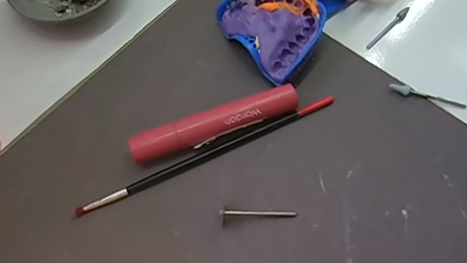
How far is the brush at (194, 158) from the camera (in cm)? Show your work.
Edges: (75, 214), (333, 98)
Actual size across the view: about 17.5 cm
Apparent size = sqrt((333 - 75)^2 + (214 - 98)^2) = 283 px
Focal length: about 400 px
Distance = focal length * actual size / apparent size = 400 * 17.5 / 283 = 24.7 cm
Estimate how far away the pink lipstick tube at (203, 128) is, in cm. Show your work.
Edges: (130, 152), (297, 94)
Actual size across the view: about 10.9 cm
Apparent size = sqrt((297 - 130)^2 + (152 - 94)^2) = 177 px
Distance = focal length * actual size / apparent size = 400 * 10.9 / 177 = 24.6 cm
